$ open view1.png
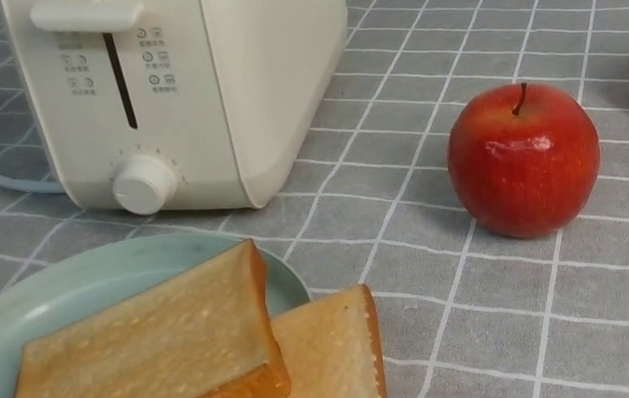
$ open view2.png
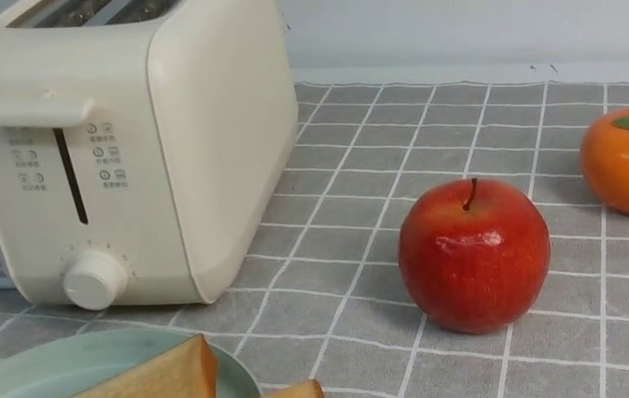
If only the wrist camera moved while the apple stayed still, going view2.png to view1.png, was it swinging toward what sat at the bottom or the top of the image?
the bottom

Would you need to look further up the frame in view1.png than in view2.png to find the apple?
yes

